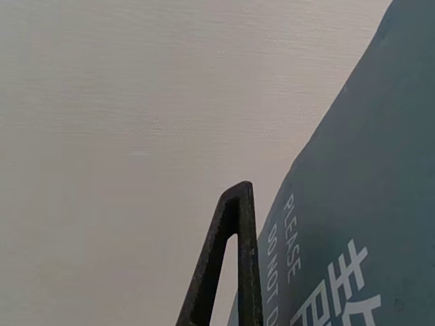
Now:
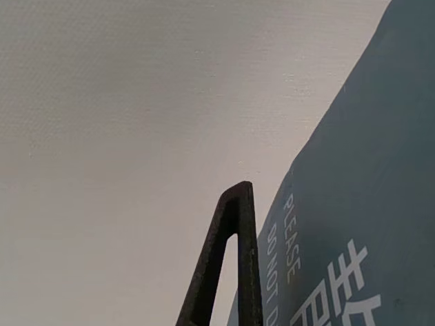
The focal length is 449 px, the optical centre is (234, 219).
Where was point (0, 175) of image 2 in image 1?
hidden
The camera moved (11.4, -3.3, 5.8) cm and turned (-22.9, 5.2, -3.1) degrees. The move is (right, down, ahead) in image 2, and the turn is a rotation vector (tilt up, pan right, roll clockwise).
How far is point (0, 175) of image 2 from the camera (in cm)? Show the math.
In image 1: hidden, so can't triangulate
Depth by eye ~ 20.6 cm
